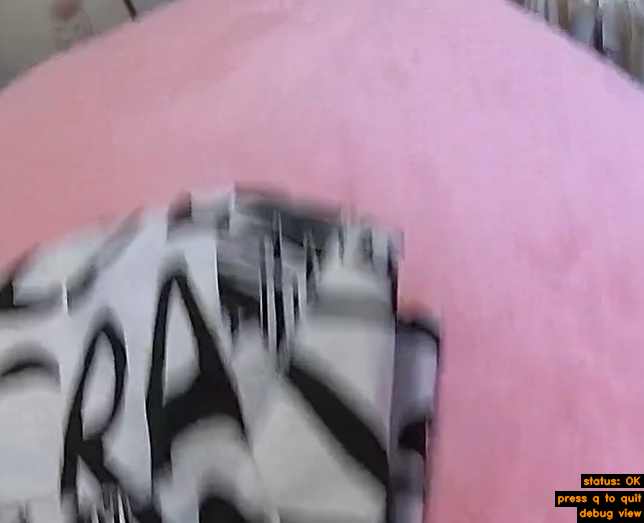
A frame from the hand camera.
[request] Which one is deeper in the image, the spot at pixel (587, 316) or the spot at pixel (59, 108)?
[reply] The spot at pixel (59, 108)
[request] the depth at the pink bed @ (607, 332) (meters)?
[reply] 0.220 m
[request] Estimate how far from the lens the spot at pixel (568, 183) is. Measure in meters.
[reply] 0.306 m
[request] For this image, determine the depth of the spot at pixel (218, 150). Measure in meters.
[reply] 0.451 m
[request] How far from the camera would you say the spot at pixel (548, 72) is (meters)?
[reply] 0.423 m
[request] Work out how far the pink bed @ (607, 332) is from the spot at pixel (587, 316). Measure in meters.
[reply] 0.013 m
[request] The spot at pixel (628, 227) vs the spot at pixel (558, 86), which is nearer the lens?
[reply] The spot at pixel (628, 227)
